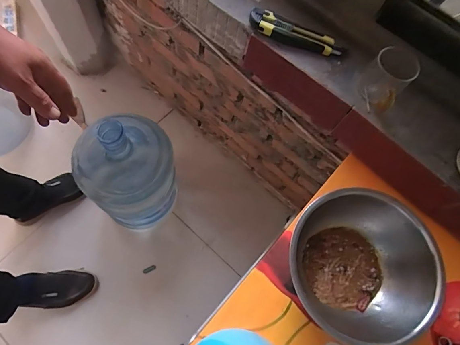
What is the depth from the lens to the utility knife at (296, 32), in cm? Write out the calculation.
Edge pixels: (249, 14), (342, 55)
Real span parallel to the image plane ≈ 16.6 cm
Span in pixels = √((342 - 249)² + (55 - 14)²) = 102 px
Focal length ≈ 310 px
Distance from the camera = focal length × real span / span in pixels = 310 × 16.6 / 102 = 50.5 cm
